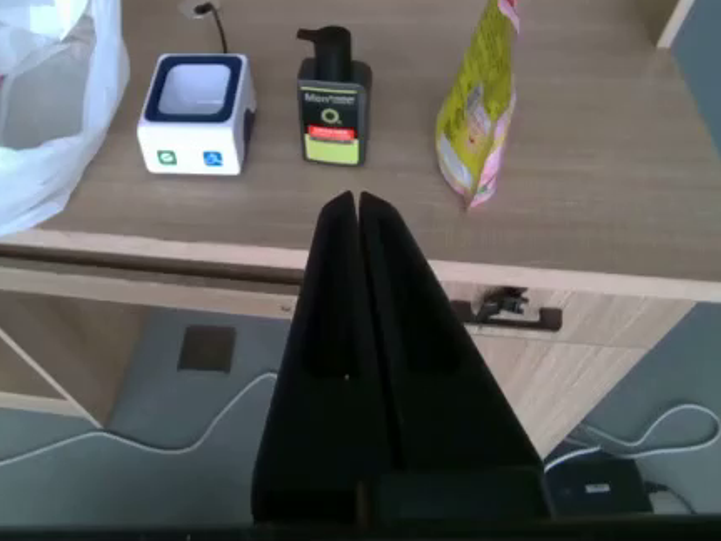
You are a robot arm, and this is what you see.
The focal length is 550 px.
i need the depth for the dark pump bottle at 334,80 46.8 cm.
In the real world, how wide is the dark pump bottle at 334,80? 6.2 cm.
